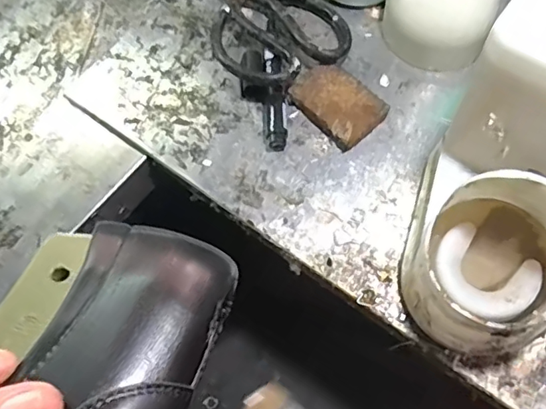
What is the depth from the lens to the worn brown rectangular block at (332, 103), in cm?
41.3
